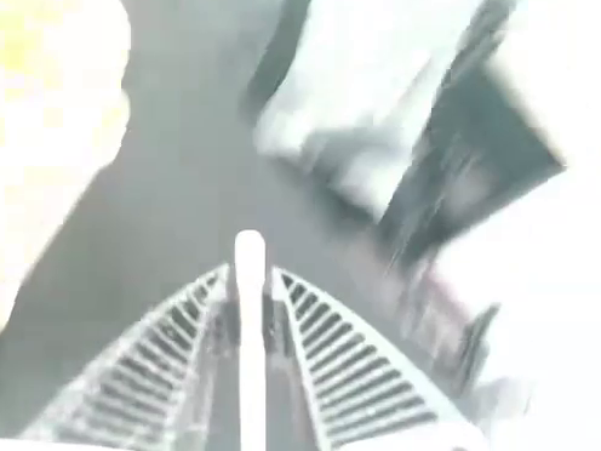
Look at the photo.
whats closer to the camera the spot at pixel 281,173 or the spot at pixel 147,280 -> The spot at pixel 147,280.
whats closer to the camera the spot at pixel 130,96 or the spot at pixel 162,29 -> The spot at pixel 130,96.
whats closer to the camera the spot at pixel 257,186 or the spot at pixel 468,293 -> The spot at pixel 257,186.
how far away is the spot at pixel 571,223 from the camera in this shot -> I'd say 147.5cm.
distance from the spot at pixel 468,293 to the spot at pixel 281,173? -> It comes to 124.8cm.
